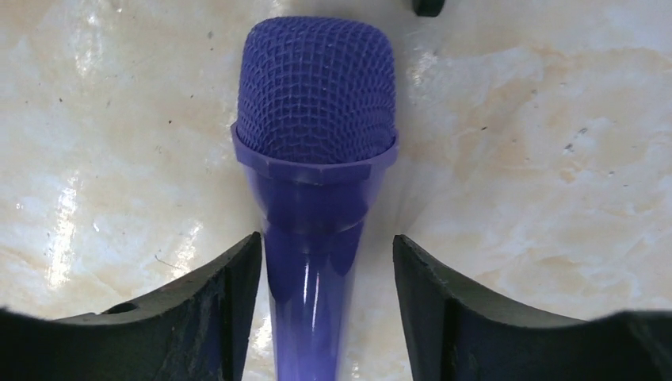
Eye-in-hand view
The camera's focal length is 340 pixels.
Prompt: Fingertips: closer than 5 inches to the purple microphone?
a. Yes b. No
Response: a.

